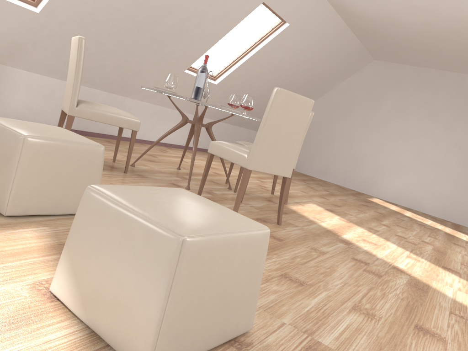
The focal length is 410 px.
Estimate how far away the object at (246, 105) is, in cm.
376.5
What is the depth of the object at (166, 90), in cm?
369.0
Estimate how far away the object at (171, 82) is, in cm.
390.6
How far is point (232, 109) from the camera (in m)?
3.626
